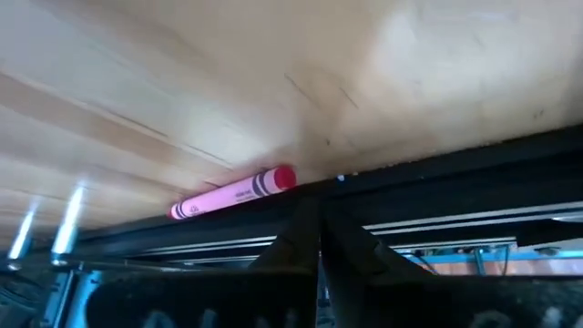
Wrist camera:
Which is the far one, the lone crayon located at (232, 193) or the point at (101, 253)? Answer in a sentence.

For the lone crayon located at (232, 193) versus the point at (101, 253), the deeper object is the point at (101, 253).

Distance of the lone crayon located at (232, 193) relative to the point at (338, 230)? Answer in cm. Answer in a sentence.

In the real scene, the point at (338, 230) and the lone crayon located at (232, 193) are separated by 4.7 centimeters, point to point.

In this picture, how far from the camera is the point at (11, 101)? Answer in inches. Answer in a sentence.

Measured from the camera, the point at (11, 101) is 2.5 inches away.

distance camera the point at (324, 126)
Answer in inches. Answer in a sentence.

Looking through the camera, the point at (324, 126) is about 2.9 inches away.

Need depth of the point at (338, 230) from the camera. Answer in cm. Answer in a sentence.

Along the camera's viewing axis, the point at (338, 230) is 8.2 centimeters out.

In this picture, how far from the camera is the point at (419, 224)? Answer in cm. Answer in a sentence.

From where the picture was taken, the point at (419, 224) is about 10.2 centimeters away.

